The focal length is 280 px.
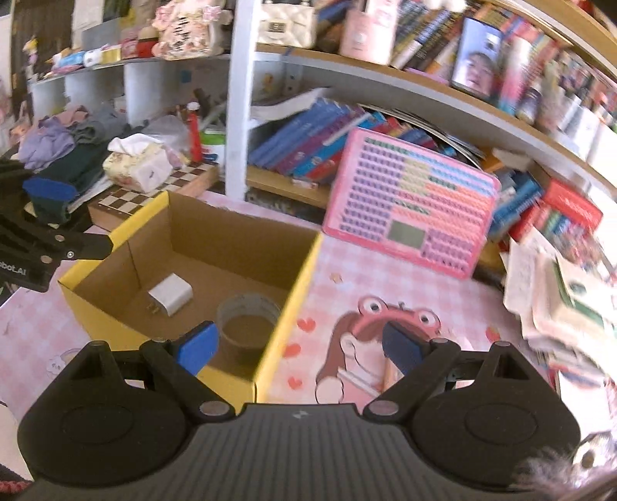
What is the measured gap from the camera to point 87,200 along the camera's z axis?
490 mm

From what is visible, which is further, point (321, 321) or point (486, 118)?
point (486, 118)

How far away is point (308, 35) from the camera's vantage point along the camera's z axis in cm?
39.5

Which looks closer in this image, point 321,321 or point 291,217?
point 321,321

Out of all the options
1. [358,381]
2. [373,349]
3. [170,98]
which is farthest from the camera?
[170,98]

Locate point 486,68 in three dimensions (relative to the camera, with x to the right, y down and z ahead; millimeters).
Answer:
(339, -338, 348)

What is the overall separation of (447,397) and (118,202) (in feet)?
1.914

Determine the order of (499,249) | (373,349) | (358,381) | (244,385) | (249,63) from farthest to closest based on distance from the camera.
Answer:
(499,249) > (249,63) > (373,349) > (358,381) > (244,385)

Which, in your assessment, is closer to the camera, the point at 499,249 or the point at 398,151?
the point at 398,151

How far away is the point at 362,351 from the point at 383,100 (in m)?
0.599

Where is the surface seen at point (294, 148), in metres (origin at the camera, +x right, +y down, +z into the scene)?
(-0.006, -0.238, 0.604)

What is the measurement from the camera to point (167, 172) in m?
0.540

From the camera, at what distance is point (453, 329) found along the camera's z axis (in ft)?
1.360

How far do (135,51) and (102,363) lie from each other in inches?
33.28

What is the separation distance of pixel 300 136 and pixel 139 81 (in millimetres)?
540

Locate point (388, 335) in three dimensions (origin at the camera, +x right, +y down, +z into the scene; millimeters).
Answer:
(42, 36, 123)

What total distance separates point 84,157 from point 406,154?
69.8 cm

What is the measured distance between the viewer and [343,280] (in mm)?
472

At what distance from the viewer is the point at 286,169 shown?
63.7 cm

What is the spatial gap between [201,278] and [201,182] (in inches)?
10.90

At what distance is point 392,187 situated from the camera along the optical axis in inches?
20.05

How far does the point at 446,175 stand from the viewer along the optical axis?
1.567 feet

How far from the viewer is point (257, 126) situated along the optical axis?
576 mm
